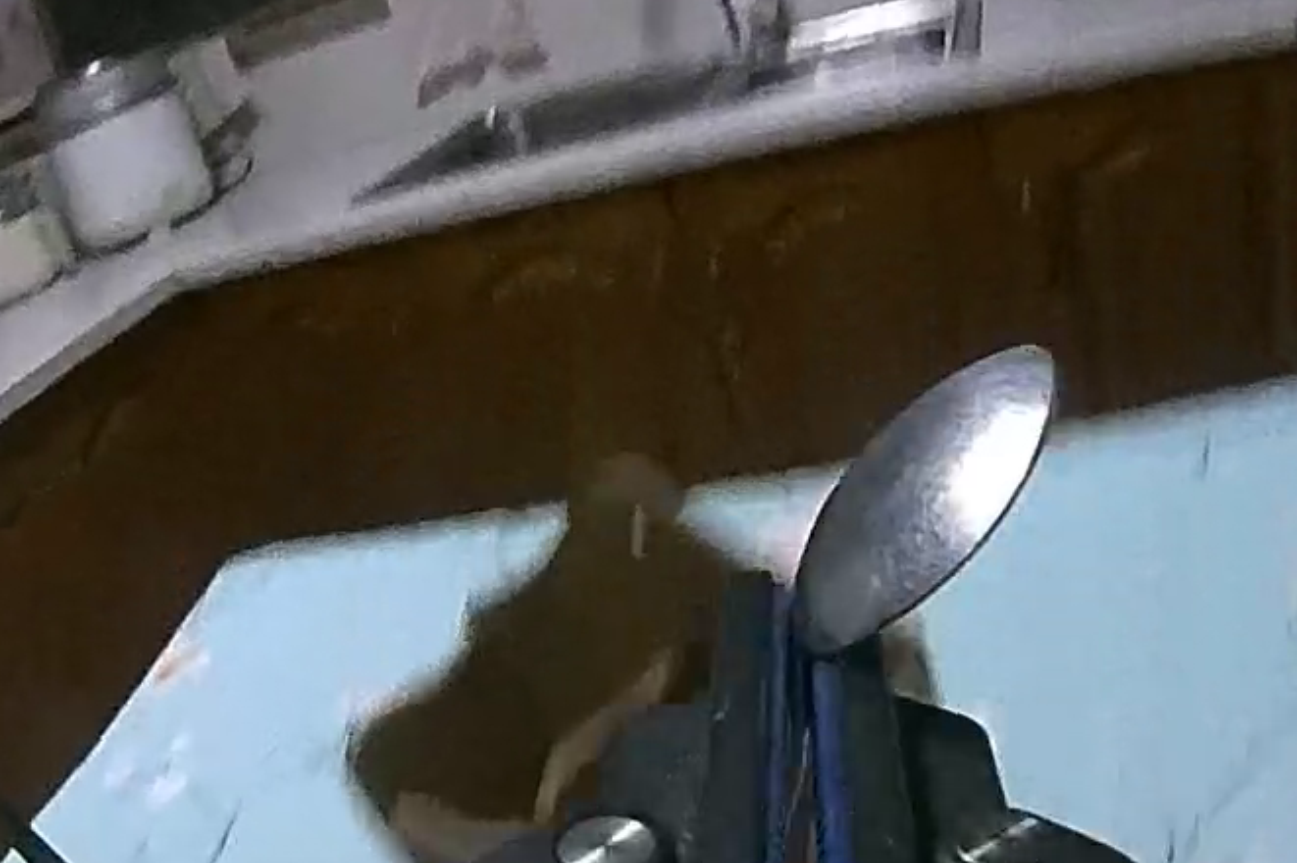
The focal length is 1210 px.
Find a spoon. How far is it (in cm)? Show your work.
Position in the image: (917, 495)
Edge pixels: (796, 623), (1054, 365)
Span in the image = sqrt((1054 - 796)**2 + (623 - 365)**2) = 365 px
Physical span ~ 3.5 cm
Distance = focal length * physical span / span in the image = 1210 * 3.5 / 365 = 11.6 cm
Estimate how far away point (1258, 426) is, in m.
0.56
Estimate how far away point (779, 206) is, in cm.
132.9
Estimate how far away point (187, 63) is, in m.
1.94
